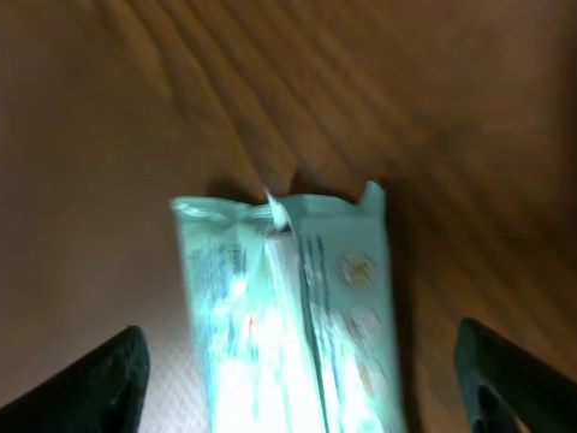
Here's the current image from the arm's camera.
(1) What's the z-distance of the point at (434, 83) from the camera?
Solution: 0.160 m
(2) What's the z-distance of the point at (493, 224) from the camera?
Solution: 0.154 m
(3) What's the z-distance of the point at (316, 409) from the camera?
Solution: 0.146 m
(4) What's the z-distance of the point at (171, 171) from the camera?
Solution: 0.180 m
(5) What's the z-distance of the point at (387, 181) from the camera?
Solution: 0.163 m
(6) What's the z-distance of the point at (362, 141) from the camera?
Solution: 0.165 m
